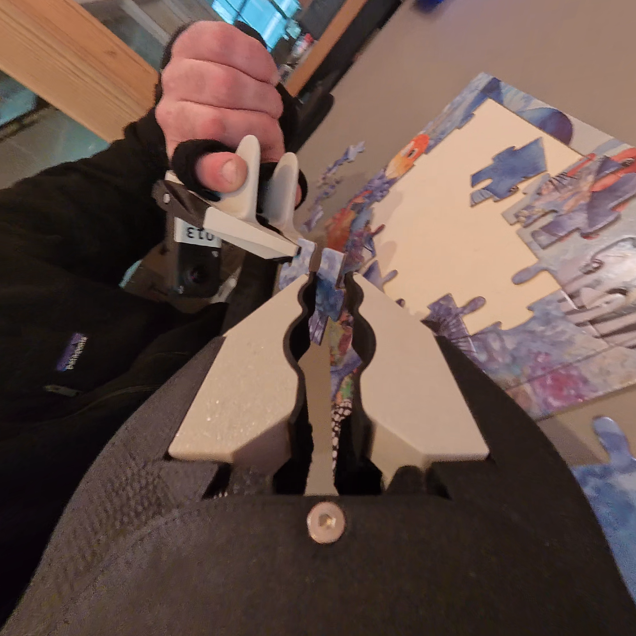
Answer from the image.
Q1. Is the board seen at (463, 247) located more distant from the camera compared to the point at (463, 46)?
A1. No.

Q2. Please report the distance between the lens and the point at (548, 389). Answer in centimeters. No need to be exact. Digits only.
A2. 13

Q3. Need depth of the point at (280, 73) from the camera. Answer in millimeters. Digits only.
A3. 864

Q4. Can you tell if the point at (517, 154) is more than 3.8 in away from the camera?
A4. Yes.

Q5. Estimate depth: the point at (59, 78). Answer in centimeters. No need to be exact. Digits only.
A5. 73

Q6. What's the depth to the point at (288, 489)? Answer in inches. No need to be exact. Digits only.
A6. 9

